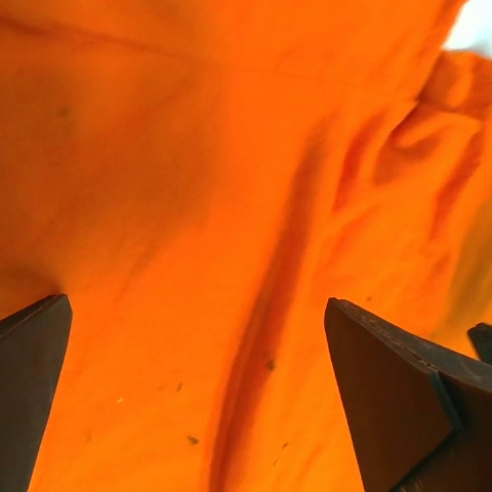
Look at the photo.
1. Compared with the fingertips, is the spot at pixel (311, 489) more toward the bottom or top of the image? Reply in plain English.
The spot at pixel (311, 489) is closer to the bottom edge than the fingertips.
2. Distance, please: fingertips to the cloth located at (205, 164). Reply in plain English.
1.9 inches away.
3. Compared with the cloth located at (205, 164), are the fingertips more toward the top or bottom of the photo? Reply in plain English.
The fingertips are nearer the bottom of the photo than the cloth located at (205, 164).
